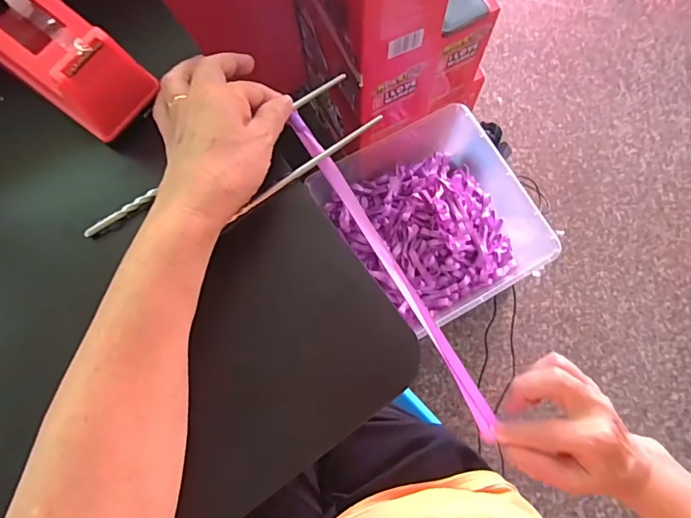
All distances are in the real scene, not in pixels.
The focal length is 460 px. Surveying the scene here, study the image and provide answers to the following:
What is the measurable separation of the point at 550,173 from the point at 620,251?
26.2cm

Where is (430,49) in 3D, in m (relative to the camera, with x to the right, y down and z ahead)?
(0.109, -0.265, 0.575)

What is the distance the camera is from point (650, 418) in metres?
1.028

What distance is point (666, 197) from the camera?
115.5 cm

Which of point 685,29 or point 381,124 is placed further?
point 685,29

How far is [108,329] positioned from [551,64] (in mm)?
1371

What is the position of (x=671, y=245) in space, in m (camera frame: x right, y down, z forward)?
(0.827, -0.034, 1.122)

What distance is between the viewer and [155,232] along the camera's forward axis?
0.880ft

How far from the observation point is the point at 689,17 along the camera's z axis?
1311mm

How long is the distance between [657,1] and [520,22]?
1.413 feet

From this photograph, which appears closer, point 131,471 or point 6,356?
point 131,471

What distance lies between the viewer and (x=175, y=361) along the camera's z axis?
0.273 metres

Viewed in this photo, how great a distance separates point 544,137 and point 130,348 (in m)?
1.207

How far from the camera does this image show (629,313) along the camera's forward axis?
42.48 inches

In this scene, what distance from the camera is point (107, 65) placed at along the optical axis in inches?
12.22

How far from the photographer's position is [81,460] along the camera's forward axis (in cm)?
23.4

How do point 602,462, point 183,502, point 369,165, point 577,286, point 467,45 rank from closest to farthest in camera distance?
1. point 183,502
2. point 602,462
3. point 467,45
4. point 369,165
5. point 577,286

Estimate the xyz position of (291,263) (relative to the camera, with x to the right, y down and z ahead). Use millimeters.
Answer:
(-40, 3, 348)

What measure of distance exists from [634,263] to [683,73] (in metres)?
0.606

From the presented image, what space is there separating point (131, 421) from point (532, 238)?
715 millimetres

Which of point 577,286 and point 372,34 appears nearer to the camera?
point 372,34

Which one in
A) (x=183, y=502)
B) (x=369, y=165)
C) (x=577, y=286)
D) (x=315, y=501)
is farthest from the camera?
(x=577, y=286)

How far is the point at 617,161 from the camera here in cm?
118.5
